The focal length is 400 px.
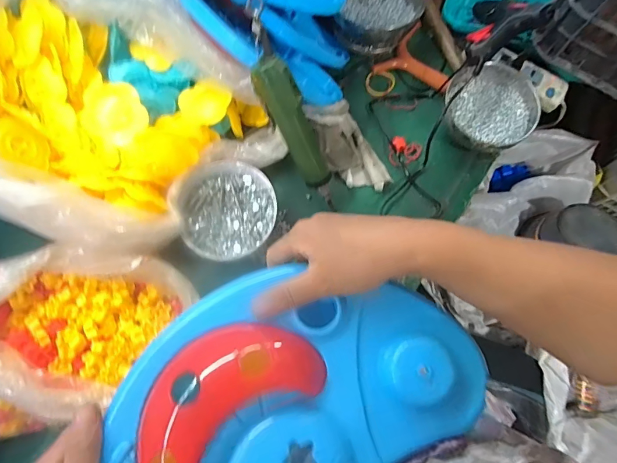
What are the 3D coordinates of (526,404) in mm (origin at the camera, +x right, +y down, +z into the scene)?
(409, 324, 759)

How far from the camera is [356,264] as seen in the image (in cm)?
28.4

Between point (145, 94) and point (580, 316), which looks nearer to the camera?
point (580, 316)

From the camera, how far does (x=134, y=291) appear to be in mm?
554

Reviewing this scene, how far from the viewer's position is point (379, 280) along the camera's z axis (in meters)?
0.282

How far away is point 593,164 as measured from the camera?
830mm

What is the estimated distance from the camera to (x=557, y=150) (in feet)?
2.784

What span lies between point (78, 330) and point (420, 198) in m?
0.528

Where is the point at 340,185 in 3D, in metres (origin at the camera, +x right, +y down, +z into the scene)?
(0.051, -0.073, 0.641)

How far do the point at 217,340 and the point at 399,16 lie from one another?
1.968 feet

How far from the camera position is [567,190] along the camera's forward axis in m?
0.836

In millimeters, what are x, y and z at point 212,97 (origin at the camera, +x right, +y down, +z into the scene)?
(-142, -199, 591)

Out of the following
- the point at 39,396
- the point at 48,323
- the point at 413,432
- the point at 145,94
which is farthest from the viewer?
the point at 145,94

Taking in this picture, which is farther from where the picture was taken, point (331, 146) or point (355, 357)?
point (331, 146)

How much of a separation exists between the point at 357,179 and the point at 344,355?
38.9 cm

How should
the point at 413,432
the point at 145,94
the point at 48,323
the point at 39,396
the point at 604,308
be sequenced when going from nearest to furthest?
the point at 604,308 < the point at 413,432 < the point at 39,396 < the point at 48,323 < the point at 145,94

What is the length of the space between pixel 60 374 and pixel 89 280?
0.117 m

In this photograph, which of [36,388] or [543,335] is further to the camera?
[36,388]

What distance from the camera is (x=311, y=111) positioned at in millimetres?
598

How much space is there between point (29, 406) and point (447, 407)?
17.54 inches

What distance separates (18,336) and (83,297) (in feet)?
0.272

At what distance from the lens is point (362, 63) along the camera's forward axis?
0.684m

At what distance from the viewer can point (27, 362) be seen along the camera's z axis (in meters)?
0.472
